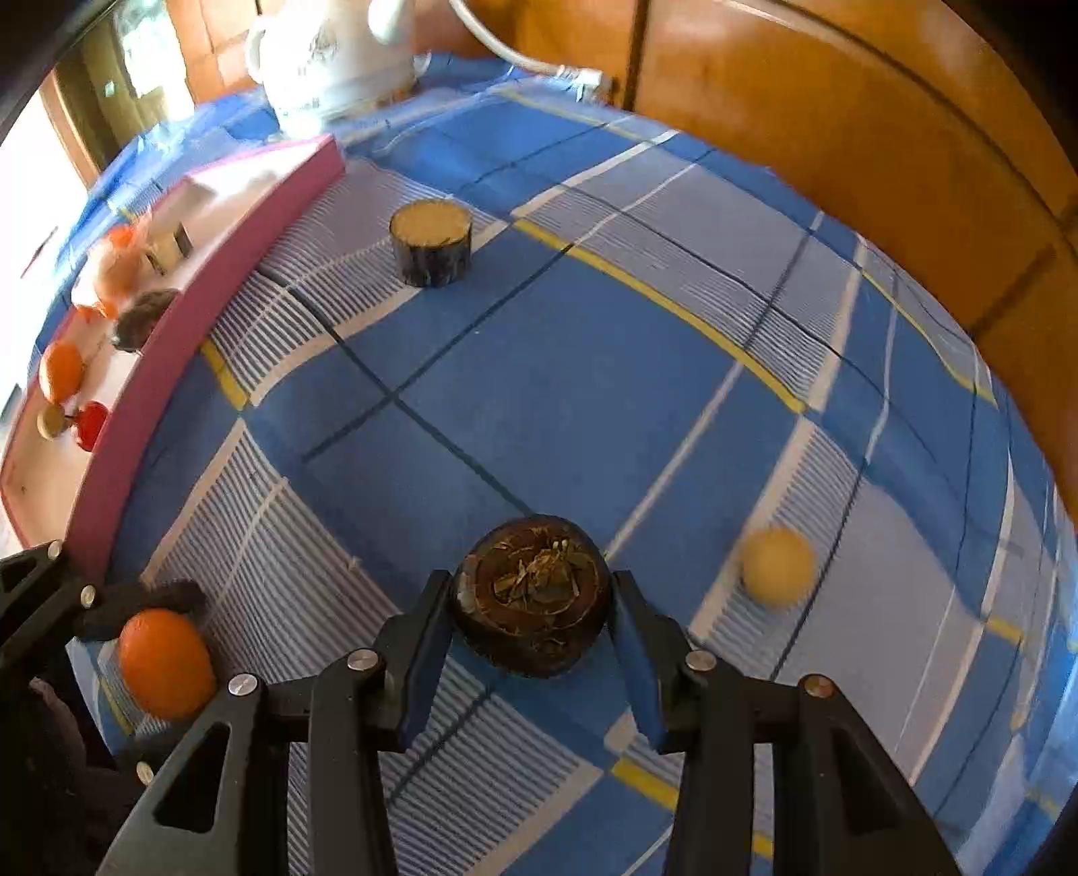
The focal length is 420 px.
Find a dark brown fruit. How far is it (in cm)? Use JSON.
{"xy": [531, 600], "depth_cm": 9.9}
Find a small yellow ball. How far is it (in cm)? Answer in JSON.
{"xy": [775, 562], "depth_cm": 11.3}
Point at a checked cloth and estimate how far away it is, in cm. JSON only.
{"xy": [606, 378], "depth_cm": 15.1}
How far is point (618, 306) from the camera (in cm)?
16.4
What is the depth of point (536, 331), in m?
0.159
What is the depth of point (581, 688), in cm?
11.3
